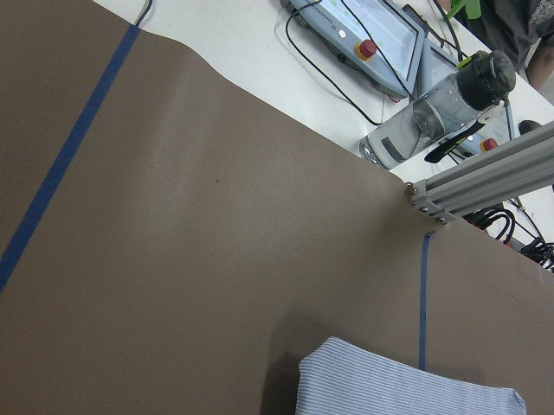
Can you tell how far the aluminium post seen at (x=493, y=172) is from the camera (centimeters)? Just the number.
42.4
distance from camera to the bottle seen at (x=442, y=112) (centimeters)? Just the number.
54.0
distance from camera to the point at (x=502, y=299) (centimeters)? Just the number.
55.8
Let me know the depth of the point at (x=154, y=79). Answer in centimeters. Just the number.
37.2
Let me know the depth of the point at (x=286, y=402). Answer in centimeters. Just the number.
33.9
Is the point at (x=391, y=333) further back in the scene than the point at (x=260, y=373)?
yes
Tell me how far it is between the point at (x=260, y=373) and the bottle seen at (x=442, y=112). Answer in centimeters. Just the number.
41.0
